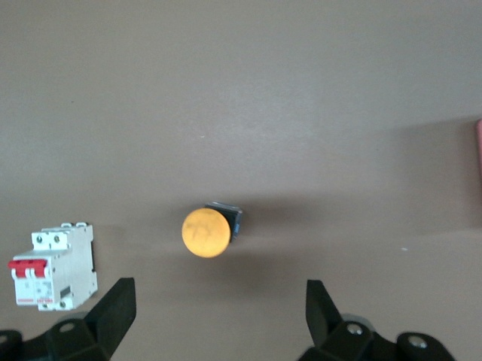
If the end effector travels 20 cm straight along where it's pointed, does it stop short of the red button located at 19,265?
no
Determine if the red button located at 19,265 is positioned left of the end effector.
yes
what's the in-plane offset to the yellow button located at 206,232 from the tool tip's line
In cm, please. Reply in plain English.
Move 1.7 cm to the left and 1.2 cm up.
